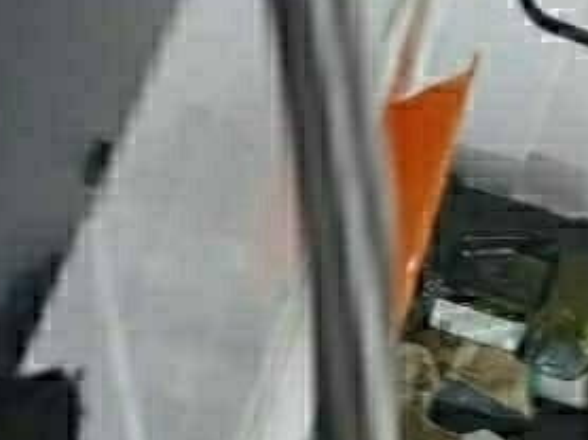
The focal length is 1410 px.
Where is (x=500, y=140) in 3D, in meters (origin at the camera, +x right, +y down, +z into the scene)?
(0.176, -0.068, 1.194)

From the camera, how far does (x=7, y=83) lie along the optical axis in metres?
0.186

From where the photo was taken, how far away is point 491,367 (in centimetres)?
138.0

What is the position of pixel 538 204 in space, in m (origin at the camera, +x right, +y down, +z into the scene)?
(0.218, -0.014, 1.245)

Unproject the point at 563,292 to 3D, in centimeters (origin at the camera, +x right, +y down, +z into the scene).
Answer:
(22.6, 6.1, 116.0)

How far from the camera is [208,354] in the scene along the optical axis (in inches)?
17.03

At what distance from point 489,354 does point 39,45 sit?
1215 millimetres

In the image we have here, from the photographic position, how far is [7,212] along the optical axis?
0.198 m

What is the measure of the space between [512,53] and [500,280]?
191 mm

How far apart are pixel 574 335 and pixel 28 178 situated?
1.000m

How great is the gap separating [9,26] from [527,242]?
1013 mm

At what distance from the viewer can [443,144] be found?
28.10 inches

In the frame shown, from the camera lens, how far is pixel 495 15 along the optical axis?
3.512 ft

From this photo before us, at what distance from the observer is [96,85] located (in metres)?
0.221

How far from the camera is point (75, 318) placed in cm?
28.7

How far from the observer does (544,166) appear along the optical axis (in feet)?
3.948
